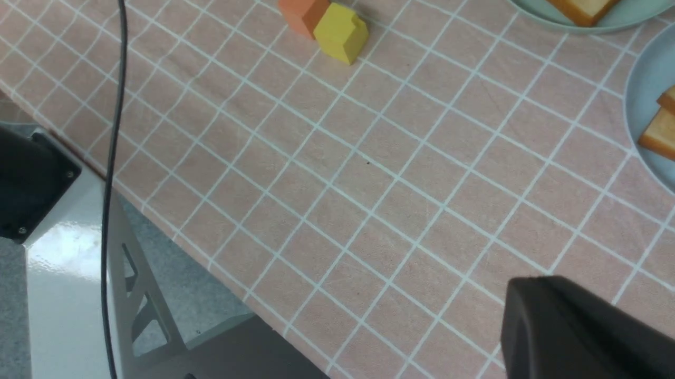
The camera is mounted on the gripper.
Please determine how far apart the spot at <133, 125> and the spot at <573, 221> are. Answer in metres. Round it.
The distance is about 0.43 m.
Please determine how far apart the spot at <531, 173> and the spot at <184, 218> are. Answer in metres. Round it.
The distance is about 0.32 m.
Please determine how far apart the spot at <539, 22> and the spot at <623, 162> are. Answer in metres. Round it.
The distance is about 0.15 m.
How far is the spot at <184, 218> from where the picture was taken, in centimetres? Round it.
The depth is 46 cm.
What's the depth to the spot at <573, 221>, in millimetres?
The depth is 382 mm.
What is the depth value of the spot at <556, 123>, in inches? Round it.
Its depth is about 16 in.
